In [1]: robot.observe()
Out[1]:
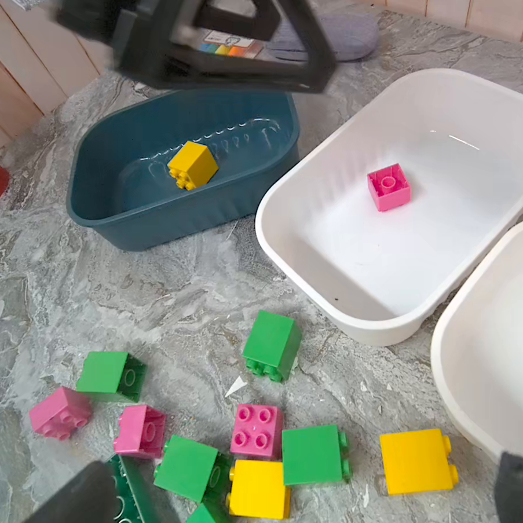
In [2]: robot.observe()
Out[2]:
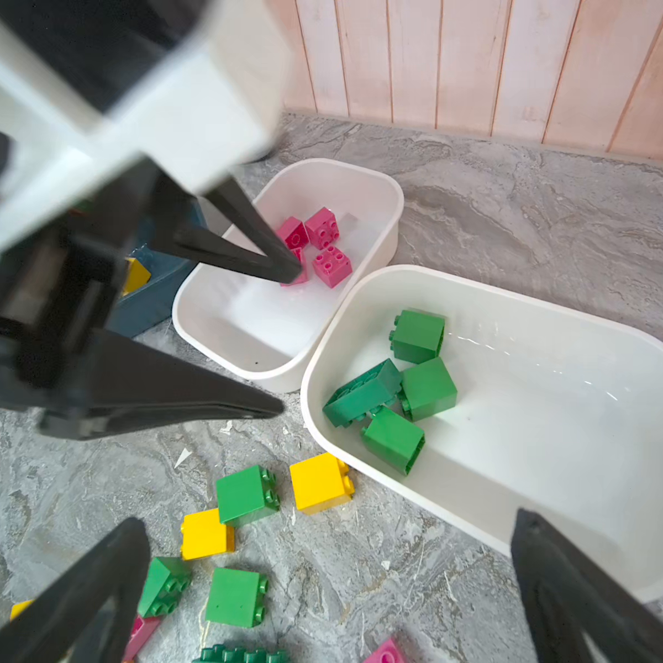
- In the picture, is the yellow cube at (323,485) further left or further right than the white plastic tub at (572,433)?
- left
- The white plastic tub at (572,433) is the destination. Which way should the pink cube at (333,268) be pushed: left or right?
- right
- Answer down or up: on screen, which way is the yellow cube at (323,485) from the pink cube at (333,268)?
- down
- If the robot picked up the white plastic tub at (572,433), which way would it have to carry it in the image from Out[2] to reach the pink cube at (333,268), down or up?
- up
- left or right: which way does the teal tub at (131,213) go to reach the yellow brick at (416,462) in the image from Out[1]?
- right
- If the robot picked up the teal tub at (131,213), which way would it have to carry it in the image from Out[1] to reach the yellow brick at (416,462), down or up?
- down
